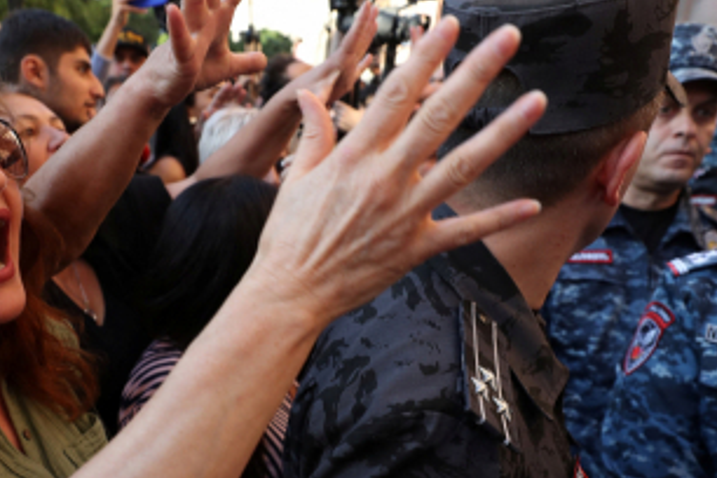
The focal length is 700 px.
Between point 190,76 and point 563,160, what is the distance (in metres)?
0.96

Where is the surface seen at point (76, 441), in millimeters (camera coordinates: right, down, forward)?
(-673, 483, 1563)

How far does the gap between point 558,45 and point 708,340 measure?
43.5 inches

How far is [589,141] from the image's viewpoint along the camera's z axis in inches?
59.5

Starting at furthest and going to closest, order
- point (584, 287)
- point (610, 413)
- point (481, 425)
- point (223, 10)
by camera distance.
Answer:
point (584, 287), point (610, 413), point (223, 10), point (481, 425)

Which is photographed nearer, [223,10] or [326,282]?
[326,282]

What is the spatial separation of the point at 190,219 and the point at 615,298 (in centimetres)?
190

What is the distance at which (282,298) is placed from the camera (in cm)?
92

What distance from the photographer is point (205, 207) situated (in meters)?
2.29

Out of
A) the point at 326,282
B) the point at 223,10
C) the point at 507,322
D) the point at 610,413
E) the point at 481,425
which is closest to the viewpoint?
the point at 326,282

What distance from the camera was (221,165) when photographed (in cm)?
284

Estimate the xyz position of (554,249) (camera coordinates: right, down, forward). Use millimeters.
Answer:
(404, 30, 1559)

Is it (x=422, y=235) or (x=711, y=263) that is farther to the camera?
(x=711, y=263)

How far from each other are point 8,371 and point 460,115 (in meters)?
1.23

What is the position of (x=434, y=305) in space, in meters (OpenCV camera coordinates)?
(0.14, 0.13, 1.34)

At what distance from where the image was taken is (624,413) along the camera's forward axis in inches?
86.0

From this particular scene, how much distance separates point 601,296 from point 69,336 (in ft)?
7.47

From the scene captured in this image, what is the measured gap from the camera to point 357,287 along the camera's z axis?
0.94 metres

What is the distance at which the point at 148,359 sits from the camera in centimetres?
208

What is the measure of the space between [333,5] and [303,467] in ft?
22.0

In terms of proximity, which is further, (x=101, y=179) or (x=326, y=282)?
(x=101, y=179)

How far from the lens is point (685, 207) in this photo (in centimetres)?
359

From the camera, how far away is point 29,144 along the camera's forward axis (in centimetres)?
297
